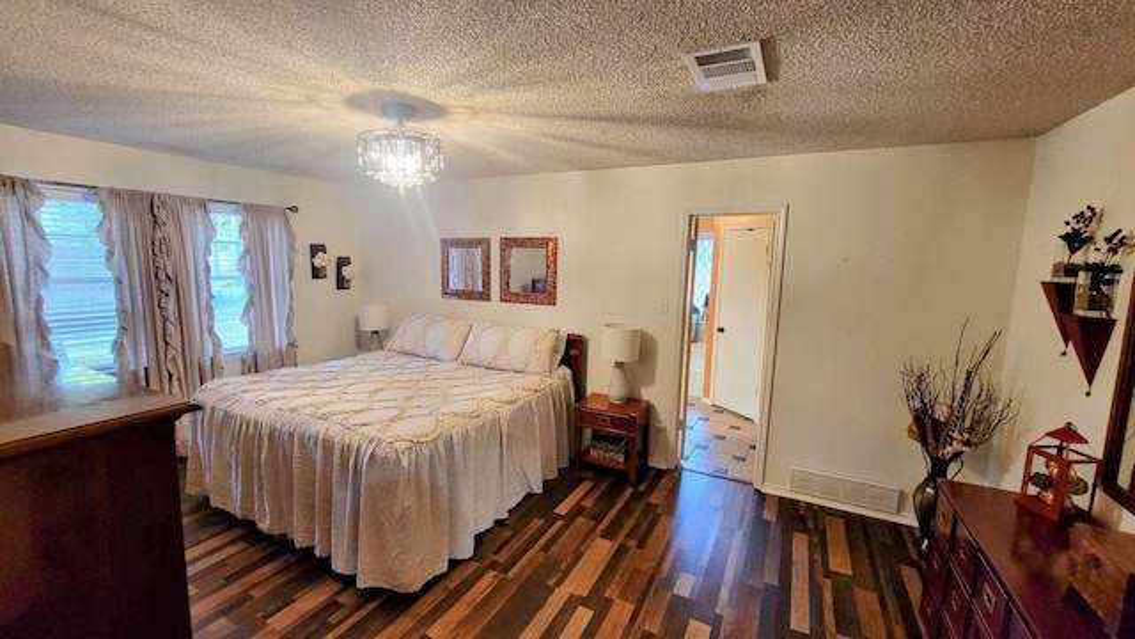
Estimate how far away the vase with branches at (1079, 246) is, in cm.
187.6
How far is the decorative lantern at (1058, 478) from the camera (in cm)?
160.8
